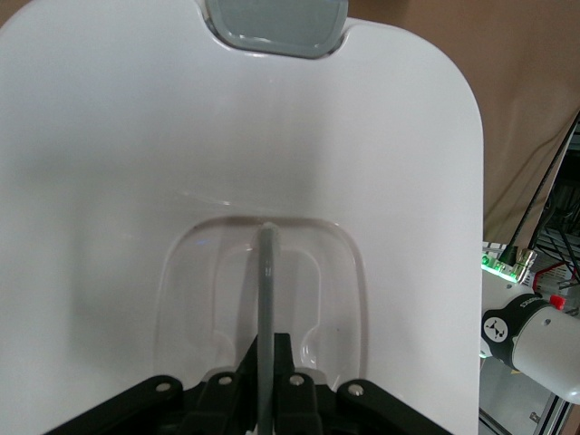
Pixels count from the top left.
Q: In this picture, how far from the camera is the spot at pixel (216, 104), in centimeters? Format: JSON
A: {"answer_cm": 17.5}
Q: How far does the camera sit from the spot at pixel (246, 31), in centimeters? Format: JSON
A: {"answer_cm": 17.1}
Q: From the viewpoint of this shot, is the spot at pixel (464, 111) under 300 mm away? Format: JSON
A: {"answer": true}
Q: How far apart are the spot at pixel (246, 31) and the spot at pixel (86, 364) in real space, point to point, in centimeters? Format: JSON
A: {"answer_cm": 18.1}
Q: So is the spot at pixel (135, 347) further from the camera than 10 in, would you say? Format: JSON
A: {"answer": false}
